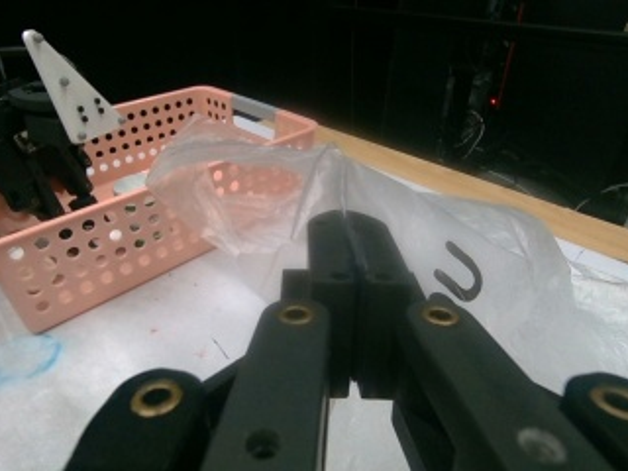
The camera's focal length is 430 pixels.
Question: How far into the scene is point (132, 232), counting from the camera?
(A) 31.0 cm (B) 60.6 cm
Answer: A

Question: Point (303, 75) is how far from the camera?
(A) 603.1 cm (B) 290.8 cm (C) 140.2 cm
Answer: C

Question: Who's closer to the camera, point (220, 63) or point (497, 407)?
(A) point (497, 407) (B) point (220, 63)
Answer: A

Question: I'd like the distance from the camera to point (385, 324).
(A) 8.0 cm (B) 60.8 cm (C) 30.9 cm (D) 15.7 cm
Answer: A

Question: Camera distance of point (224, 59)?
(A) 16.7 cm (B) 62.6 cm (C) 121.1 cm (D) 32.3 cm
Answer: C

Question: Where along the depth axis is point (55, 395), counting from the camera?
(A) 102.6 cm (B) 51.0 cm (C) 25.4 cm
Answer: C

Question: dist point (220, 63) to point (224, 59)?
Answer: 1.8 cm.

